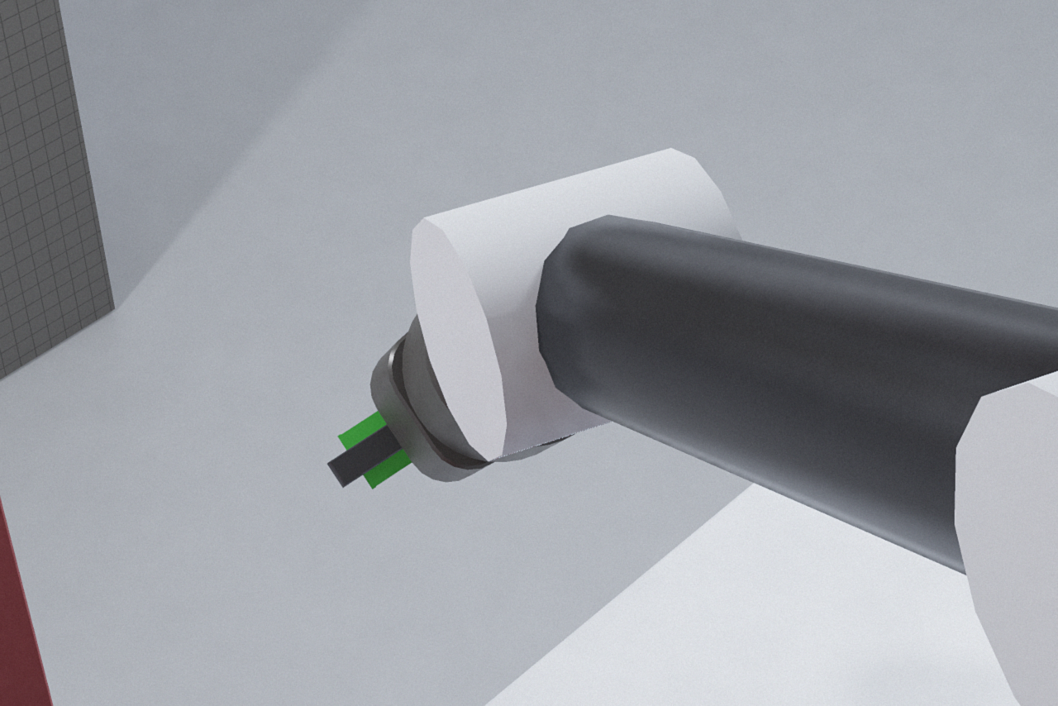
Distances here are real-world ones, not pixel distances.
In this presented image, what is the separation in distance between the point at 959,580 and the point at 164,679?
1.037 m

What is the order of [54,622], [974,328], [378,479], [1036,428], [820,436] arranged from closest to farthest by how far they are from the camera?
1. [1036,428]
2. [974,328]
3. [820,436]
4. [378,479]
5. [54,622]

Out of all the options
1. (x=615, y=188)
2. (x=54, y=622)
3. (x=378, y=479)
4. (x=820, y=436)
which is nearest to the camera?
(x=820, y=436)

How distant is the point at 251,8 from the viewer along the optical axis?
260.6 centimetres

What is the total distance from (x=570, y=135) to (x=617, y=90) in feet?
0.327

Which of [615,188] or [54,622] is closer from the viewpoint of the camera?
[615,188]

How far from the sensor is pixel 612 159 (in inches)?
94.30

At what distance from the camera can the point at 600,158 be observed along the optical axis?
2.397 metres

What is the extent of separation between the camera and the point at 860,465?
0.416 metres

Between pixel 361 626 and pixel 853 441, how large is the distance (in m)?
1.533

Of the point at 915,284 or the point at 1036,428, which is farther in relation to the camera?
the point at 915,284

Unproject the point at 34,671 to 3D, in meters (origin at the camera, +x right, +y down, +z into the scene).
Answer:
(-0.074, 0.047, 0.322)

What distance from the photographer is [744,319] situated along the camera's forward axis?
46.8cm

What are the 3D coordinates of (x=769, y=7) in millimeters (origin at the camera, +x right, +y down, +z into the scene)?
(290, -418, 2607)

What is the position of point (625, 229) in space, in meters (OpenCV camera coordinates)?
(0.025, -0.032, 0.562)

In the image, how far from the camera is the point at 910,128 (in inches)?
95.86

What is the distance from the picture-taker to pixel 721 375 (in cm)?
47.0

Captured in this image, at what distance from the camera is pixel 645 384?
0.509 m

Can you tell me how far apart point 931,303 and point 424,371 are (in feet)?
0.921

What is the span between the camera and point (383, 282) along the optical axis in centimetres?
225.0

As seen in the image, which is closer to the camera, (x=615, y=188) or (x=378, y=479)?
(x=615, y=188)

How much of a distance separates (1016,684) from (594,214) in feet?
0.827

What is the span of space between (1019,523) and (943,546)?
0.055 m
